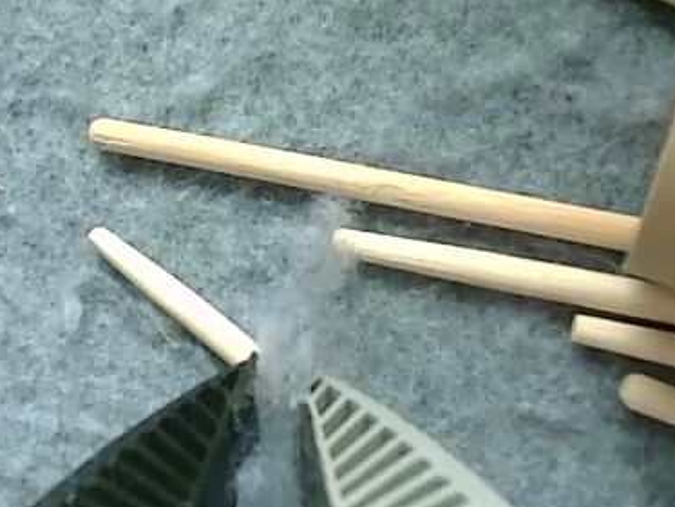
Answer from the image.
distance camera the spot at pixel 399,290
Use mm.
140
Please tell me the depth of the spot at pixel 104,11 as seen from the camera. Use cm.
15
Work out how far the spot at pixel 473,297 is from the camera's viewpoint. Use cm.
14
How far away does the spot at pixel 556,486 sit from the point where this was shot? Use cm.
13
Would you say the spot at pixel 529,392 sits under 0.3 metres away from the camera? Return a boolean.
True
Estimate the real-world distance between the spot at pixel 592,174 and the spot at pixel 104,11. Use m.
0.09
